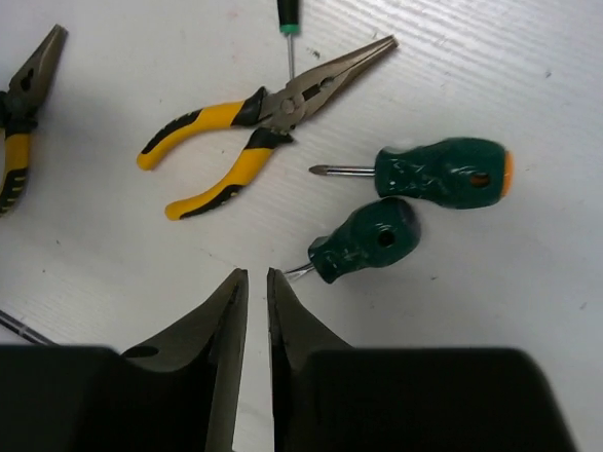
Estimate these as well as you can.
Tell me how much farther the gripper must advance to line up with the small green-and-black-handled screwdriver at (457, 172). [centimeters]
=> 5.4 centimeters.
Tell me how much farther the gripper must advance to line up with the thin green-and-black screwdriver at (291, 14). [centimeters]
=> 13.3 centimeters.
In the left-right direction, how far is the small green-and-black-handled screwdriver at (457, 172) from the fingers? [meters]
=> 0.088 meters to the right.
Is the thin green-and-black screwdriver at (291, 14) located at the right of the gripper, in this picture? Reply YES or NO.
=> YES.
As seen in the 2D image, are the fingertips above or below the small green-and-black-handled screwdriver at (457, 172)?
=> Below.
